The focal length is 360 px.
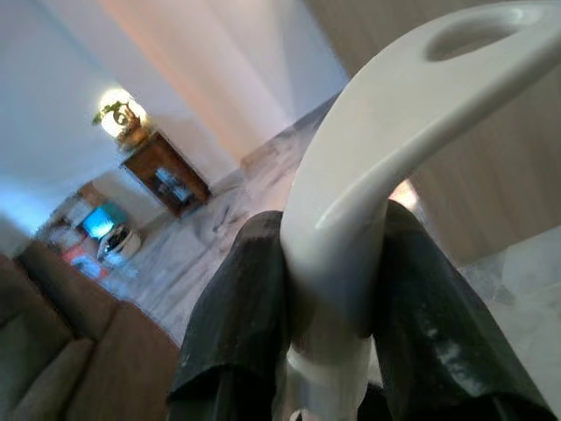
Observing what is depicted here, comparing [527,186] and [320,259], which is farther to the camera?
[527,186]

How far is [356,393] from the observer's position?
0.324ft

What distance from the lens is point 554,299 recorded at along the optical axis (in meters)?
0.855

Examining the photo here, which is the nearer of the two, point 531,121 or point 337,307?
point 337,307

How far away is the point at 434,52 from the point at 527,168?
1.010m

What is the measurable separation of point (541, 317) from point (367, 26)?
79.8 cm

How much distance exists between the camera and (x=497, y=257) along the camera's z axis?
3.329 feet

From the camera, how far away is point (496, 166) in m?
0.881

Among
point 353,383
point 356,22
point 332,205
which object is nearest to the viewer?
point 332,205

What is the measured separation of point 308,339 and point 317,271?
0.074ft

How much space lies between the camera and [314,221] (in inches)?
2.49

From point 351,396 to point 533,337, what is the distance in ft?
3.193

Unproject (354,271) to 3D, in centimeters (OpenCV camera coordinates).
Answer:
(1.4, 1.2, 6.5)

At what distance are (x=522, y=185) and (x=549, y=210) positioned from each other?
118 mm

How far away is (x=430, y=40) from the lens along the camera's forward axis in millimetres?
68

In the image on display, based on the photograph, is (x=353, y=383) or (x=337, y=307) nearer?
(x=337, y=307)

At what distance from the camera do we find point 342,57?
814 mm

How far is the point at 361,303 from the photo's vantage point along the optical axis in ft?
0.232

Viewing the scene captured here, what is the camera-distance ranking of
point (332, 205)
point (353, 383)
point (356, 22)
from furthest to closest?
point (356, 22)
point (353, 383)
point (332, 205)

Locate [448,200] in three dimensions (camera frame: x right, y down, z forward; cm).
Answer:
(44.8, -1.3, 93.6)

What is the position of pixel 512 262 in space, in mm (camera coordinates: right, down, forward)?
(646, 159, 977)

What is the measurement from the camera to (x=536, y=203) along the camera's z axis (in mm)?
932

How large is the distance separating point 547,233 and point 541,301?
0.212 m
